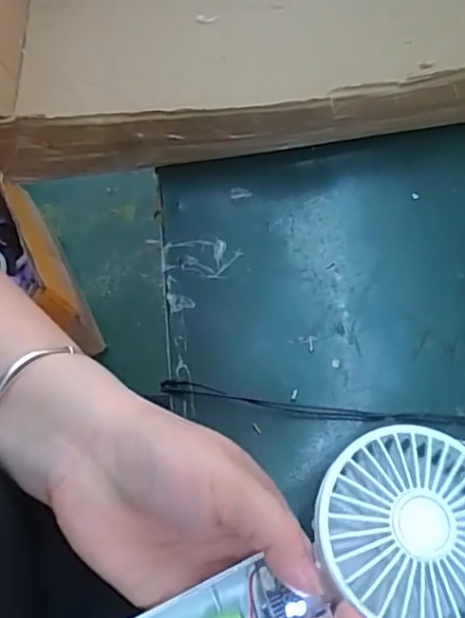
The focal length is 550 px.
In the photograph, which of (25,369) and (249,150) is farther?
(249,150)

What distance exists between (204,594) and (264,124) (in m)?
0.29

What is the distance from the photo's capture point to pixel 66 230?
136.0cm

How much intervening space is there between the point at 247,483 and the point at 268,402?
98 millimetres

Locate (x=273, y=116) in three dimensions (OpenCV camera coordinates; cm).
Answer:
(3.0, -13.4, 37.2)

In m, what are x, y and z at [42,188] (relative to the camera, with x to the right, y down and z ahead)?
(-0.437, -0.287, 1.336)

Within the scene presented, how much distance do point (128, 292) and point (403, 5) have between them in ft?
2.95

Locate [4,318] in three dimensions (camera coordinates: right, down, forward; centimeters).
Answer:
(-12.0, 0.5, 31.1)

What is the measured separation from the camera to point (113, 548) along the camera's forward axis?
245 mm

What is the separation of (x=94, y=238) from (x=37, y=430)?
1.11m

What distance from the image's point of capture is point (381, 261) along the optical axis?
36.4 cm

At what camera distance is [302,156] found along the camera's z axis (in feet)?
1.36

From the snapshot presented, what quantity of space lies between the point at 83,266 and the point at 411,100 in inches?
42.45

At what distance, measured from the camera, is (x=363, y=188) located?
1.286ft

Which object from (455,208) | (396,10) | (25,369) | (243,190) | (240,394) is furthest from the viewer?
(396,10)

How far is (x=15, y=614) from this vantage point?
0.25m

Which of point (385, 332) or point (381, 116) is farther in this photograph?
point (381, 116)

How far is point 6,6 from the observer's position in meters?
0.48

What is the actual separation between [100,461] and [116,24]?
1.375 ft

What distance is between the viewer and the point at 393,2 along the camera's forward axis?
494 millimetres

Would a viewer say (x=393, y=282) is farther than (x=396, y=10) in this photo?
No

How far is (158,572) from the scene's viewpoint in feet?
0.82

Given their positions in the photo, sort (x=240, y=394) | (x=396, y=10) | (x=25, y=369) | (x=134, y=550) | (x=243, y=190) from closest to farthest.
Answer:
1. (x=134, y=550)
2. (x=25, y=369)
3. (x=240, y=394)
4. (x=243, y=190)
5. (x=396, y=10)
